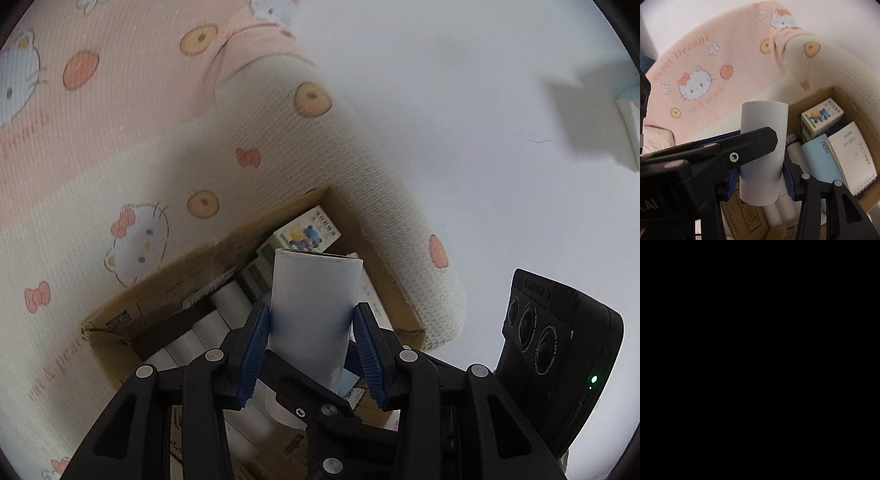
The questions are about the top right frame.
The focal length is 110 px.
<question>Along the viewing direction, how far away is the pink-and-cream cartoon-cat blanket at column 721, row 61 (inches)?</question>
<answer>15.8 in</answer>
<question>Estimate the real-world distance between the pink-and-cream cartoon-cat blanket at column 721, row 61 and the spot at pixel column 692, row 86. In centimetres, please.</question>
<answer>17.4 cm</answer>
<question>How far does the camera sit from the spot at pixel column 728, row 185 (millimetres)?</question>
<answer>71 mm</answer>
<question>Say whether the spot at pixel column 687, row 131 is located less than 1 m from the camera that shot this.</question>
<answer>Yes</answer>
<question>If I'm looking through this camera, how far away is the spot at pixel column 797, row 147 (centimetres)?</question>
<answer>25.3 cm</answer>
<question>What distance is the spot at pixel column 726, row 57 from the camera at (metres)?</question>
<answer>0.395 m</answer>
